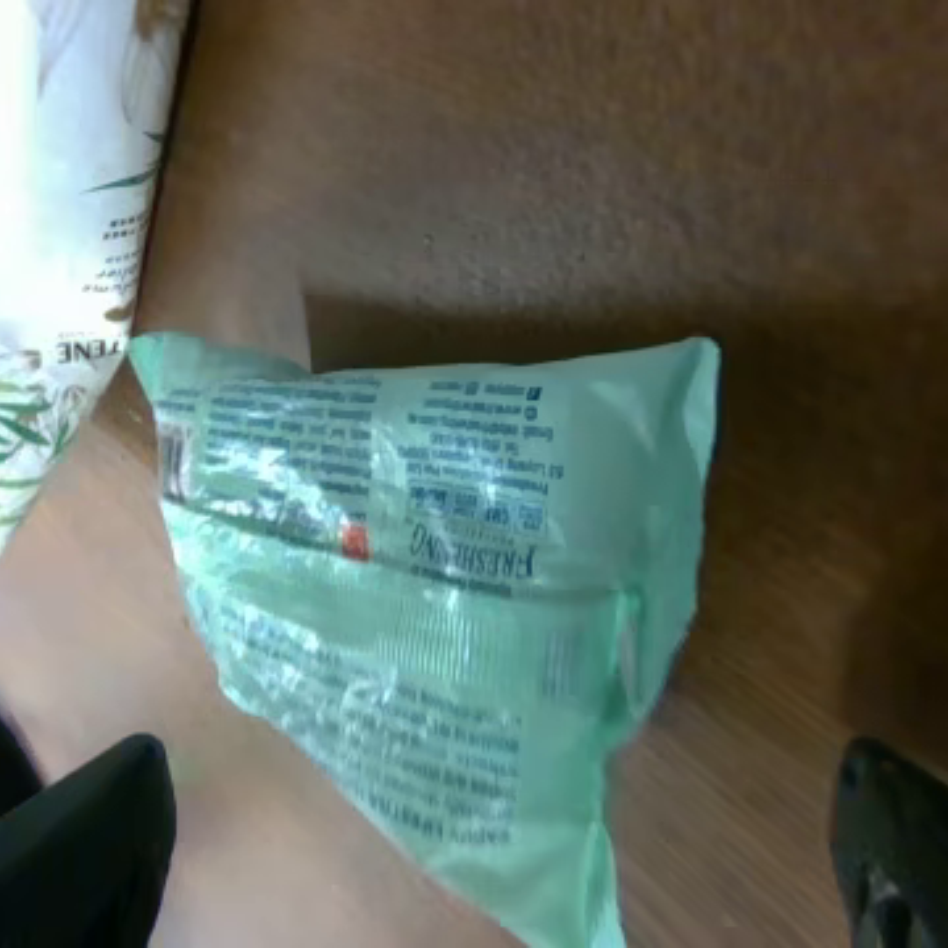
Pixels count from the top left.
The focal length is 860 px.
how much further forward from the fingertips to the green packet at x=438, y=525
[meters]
around 0.020 meters
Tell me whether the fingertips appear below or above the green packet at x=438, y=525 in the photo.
below
